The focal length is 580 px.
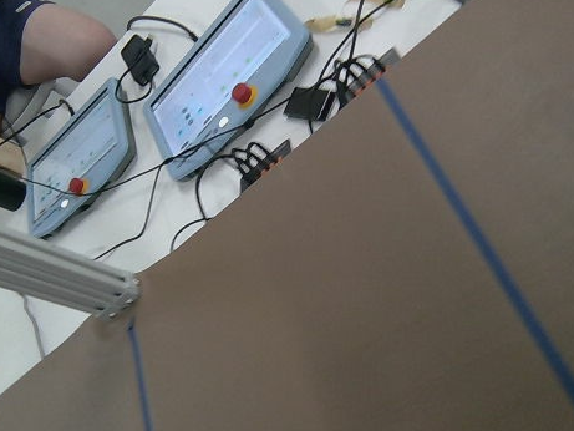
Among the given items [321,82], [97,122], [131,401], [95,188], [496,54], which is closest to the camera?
[496,54]

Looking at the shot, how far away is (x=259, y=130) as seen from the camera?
836 millimetres

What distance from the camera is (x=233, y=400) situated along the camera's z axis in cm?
56.6

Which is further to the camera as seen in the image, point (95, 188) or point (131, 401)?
point (95, 188)

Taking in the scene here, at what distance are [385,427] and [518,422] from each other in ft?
0.341

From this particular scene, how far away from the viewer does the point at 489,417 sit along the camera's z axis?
0.420 metres

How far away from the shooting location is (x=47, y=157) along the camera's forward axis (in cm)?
118.4

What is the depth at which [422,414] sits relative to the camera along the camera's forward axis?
17.73 inches

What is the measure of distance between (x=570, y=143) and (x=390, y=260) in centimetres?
17.1

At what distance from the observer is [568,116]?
47.1cm

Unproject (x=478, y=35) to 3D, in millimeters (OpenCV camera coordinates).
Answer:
(178, -167, 550)

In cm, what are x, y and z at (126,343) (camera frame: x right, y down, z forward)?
(-19.8, 15.7, 69.6)

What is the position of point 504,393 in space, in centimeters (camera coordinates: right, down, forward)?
(15.8, 12.9, 42.0)

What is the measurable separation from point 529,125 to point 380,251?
16.2 cm

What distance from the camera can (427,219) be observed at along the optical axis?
51.1 centimetres

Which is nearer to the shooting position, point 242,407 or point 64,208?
point 242,407

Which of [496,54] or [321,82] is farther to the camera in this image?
[321,82]

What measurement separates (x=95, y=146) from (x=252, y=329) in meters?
0.642

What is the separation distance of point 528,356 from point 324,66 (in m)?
0.515

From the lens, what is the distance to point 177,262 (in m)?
0.692

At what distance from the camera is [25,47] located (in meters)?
1.414

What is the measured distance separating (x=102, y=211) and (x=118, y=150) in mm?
114

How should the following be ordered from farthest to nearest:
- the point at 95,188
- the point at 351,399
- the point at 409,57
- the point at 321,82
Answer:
the point at 95,188 → the point at 321,82 → the point at 409,57 → the point at 351,399
